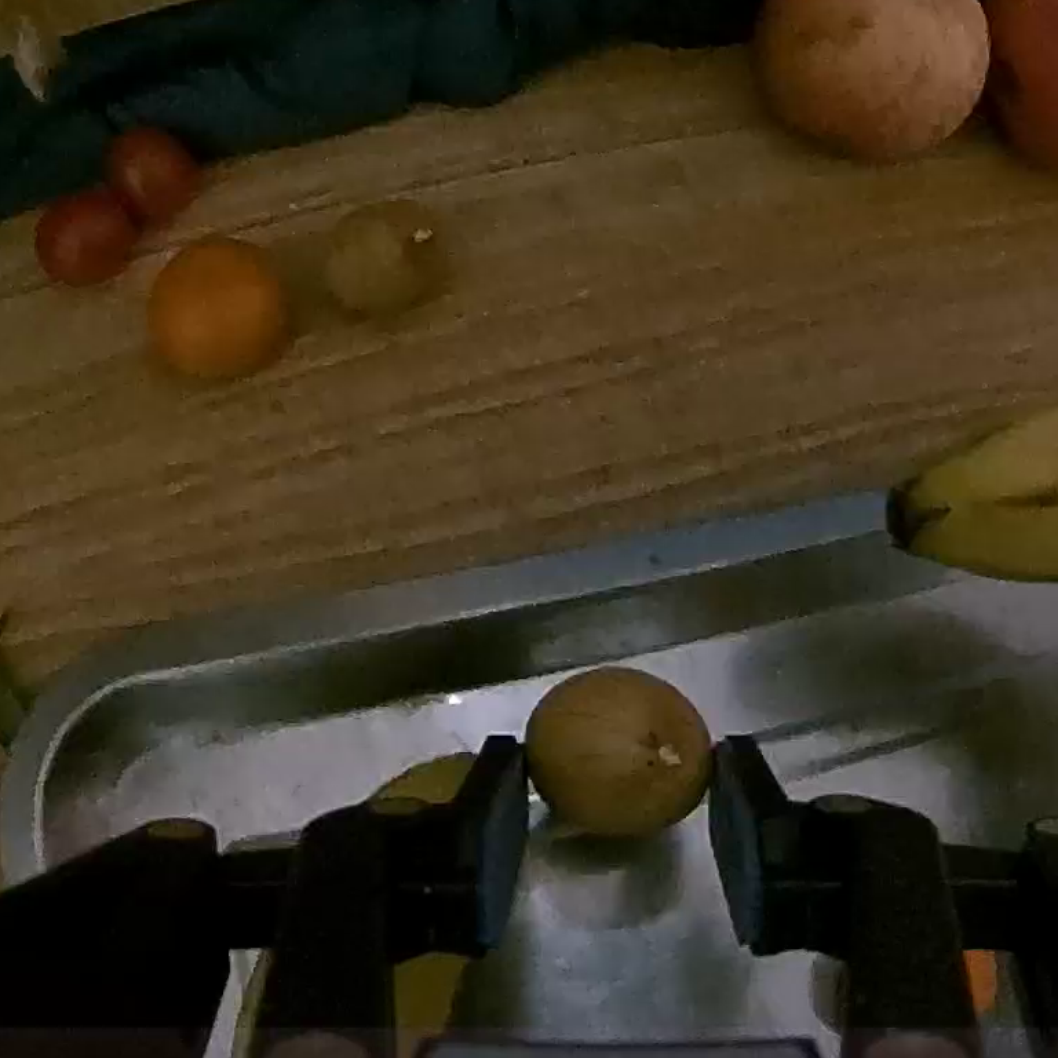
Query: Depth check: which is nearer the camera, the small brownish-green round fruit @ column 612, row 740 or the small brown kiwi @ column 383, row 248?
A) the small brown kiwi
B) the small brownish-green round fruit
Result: B
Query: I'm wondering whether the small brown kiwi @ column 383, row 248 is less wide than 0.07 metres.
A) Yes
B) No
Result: A
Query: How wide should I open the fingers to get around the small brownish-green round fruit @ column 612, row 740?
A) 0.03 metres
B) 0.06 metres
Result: A
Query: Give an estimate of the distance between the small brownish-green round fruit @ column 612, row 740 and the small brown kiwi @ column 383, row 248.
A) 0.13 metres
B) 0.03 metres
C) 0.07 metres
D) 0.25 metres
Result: A
